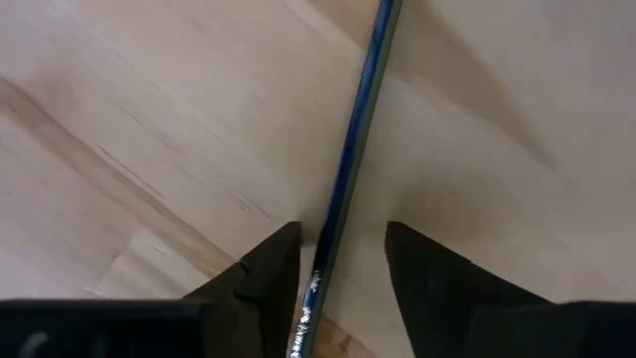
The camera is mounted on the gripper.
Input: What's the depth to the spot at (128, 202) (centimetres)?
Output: Roughly 11.8 centimetres.
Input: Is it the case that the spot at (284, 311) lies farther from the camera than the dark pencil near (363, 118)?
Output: No.
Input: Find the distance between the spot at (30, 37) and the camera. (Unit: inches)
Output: Roughly 4.5 inches.
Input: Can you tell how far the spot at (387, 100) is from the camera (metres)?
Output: Roughly 0.111 metres.
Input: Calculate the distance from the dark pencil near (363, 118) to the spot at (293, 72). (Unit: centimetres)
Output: Roughly 3.0 centimetres.
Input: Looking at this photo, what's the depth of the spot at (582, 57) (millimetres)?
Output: Roughly 106 millimetres.
